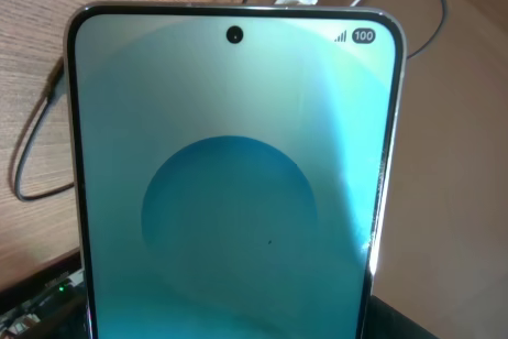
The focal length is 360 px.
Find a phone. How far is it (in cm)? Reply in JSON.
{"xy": [234, 98], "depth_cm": 7.5}
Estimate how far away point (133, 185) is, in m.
0.080
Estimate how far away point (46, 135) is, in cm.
27.9
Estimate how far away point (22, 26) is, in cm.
19.0
